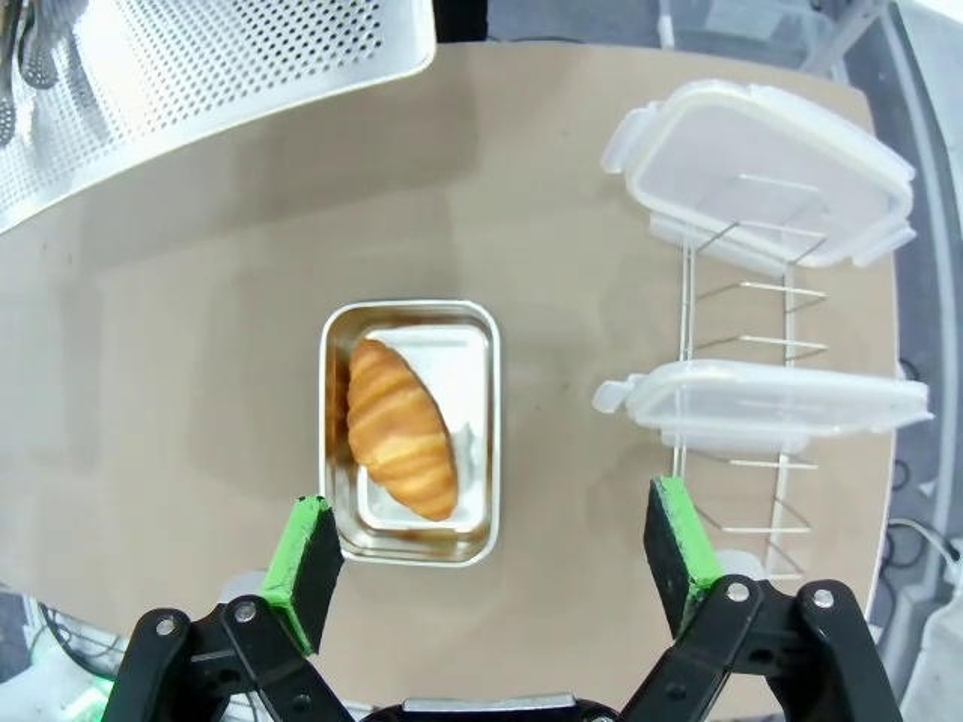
- Of the two sideways gaps around the lid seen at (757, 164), is the gap to the left border the larger one?
- yes
- Would shoving the lid leftward bring it closer to the middle of the picture?
- yes
